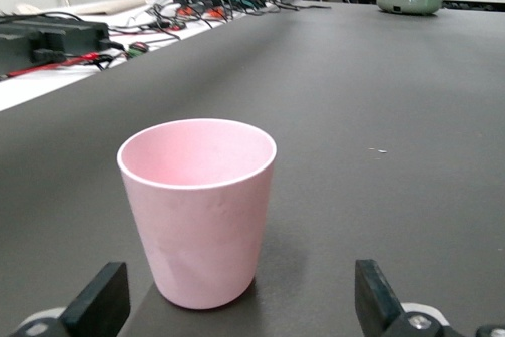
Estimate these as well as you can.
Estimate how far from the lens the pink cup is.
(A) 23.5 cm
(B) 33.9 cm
A
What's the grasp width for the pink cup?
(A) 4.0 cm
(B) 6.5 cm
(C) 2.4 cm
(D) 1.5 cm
B
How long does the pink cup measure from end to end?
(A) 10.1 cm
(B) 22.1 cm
A
